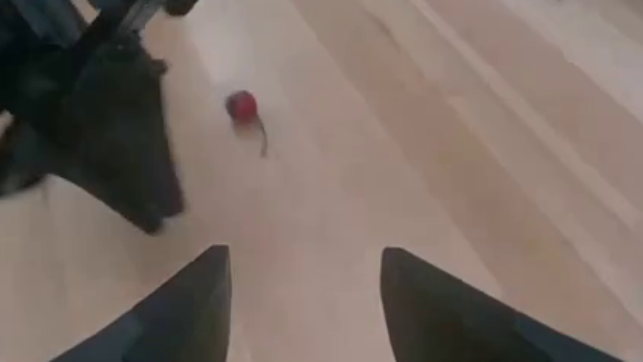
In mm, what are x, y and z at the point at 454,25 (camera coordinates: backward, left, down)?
(-402, -102, -121)

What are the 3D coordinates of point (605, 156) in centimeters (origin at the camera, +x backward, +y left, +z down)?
(-32.4, -17.3, -1.5)

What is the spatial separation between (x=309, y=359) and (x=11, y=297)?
7.71 inches

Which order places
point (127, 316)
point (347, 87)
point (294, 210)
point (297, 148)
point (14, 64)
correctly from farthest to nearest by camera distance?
point (347, 87) > point (297, 148) > point (294, 210) > point (14, 64) > point (127, 316)

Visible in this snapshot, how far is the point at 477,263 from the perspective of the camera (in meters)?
0.290

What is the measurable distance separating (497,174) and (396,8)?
0.175 m

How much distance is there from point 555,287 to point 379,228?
9.8cm

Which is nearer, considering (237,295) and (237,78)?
(237,295)

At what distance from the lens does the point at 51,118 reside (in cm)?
22.7

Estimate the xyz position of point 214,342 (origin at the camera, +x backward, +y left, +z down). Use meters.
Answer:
(-0.085, 0.019, 0.028)

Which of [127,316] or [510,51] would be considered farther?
[510,51]

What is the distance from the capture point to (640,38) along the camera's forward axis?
0.375m

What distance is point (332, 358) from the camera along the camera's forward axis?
26.5 cm

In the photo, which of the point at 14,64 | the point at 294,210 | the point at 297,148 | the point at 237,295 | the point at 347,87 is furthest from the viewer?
the point at 347,87

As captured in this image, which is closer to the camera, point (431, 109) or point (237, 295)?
point (237, 295)

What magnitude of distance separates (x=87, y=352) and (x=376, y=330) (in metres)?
0.228

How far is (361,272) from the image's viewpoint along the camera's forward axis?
0.291 meters

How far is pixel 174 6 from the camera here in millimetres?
242

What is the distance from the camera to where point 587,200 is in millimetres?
308

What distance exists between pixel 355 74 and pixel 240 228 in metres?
0.151

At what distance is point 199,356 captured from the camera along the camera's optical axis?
0.076 meters

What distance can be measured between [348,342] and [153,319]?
21.5cm

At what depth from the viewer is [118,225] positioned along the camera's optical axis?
322 millimetres
